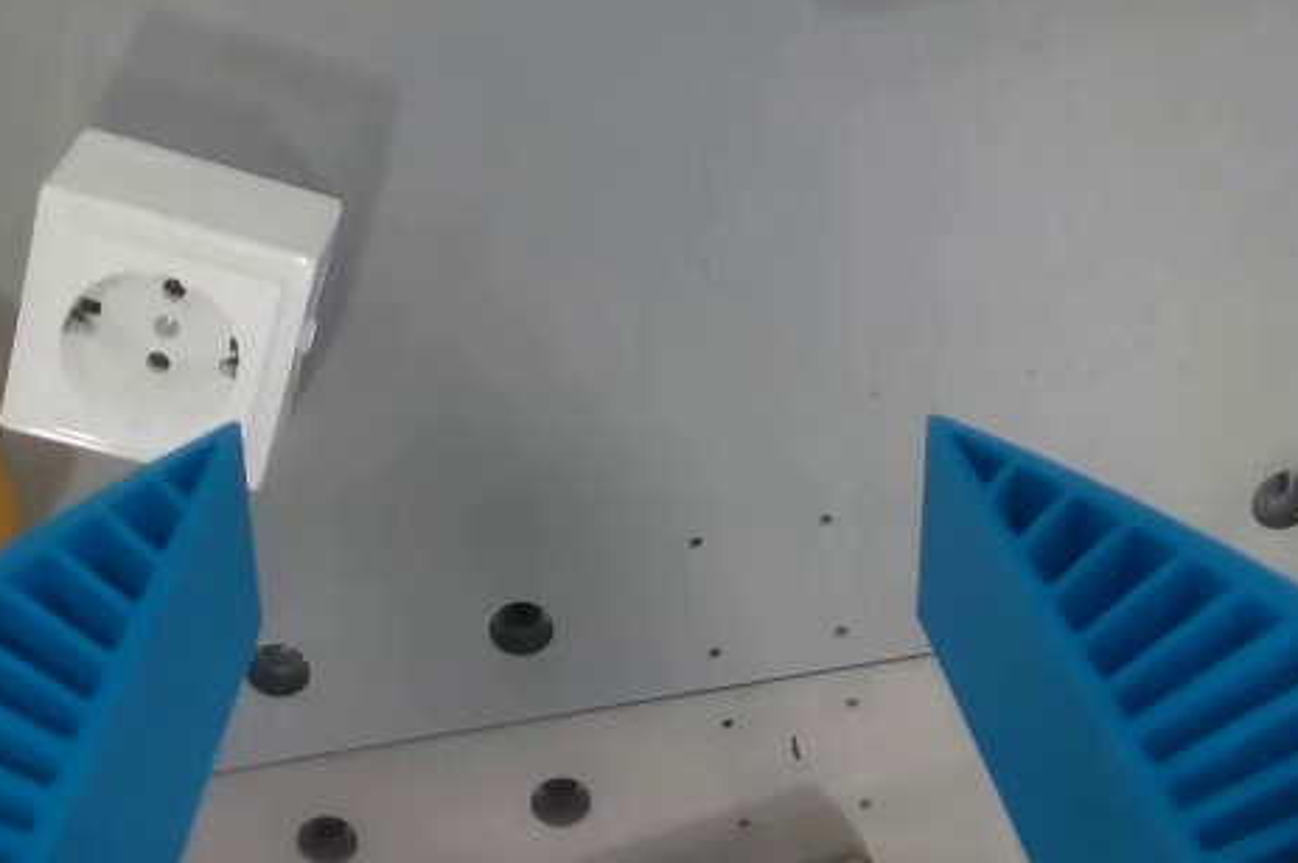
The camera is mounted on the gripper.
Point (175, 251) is 4.8 centimetres above the work surface.
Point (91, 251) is 4.8 centimetres above the work surface.
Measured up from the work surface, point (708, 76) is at 0.0 centimetres.
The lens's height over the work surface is 40.8 centimetres.
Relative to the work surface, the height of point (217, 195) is 2.3 centimetres.
